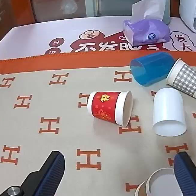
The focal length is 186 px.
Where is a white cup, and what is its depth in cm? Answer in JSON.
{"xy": [169, 112], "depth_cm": 34.9}
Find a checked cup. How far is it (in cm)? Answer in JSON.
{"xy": [186, 78], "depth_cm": 41.6}
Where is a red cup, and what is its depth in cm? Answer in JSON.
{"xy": [110, 107], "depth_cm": 35.9}
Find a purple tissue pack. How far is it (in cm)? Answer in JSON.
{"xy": [146, 31], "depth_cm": 57.2}
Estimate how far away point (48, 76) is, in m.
0.50
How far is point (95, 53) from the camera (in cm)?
56.8
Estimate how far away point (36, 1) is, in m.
0.71
